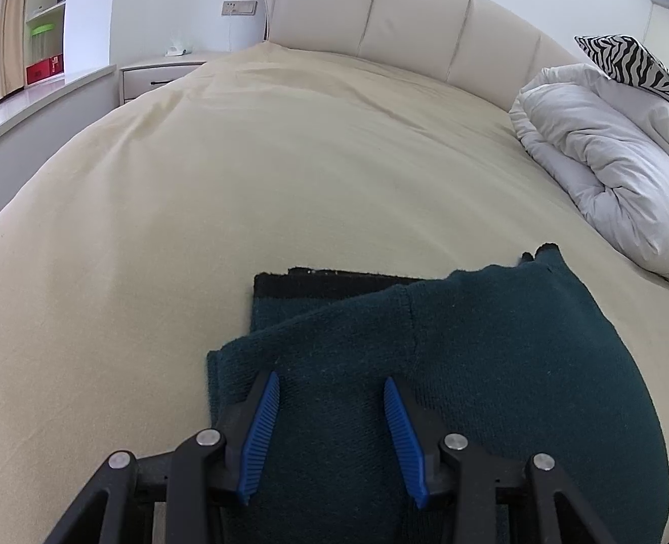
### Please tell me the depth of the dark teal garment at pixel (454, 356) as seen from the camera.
Its depth is about 13.1 cm.

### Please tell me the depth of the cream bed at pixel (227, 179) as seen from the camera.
Its depth is about 20.4 cm.

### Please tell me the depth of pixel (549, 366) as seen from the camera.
Its depth is about 13.3 cm.

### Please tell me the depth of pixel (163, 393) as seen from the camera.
Its depth is about 9.6 cm.

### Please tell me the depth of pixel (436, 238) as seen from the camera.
Its depth is about 21.1 cm.

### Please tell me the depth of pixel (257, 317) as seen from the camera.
Its depth is about 12.7 cm.

